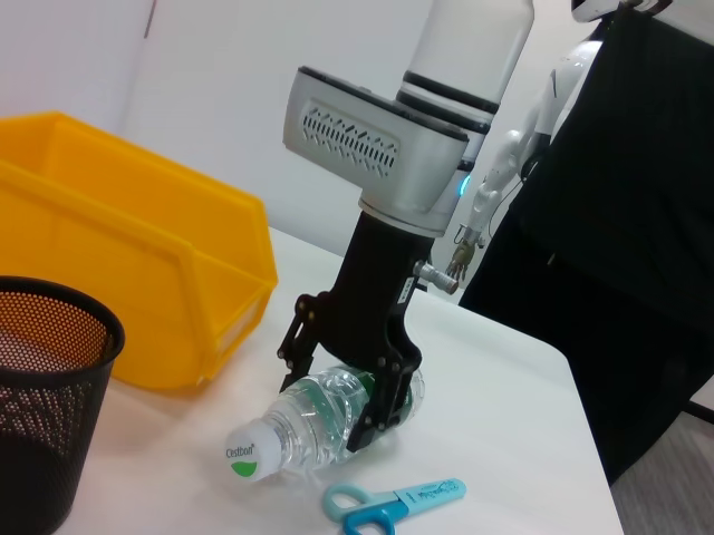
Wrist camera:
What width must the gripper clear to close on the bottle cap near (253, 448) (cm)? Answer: I'd estimate 3.1 centimetres.
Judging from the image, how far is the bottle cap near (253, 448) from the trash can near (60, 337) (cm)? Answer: Just about 12.2 centimetres.
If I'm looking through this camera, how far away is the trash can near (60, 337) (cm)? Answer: That's 35.1 centimetres.
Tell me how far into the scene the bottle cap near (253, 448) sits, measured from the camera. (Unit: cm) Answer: Approximately 39.1 centimetres.
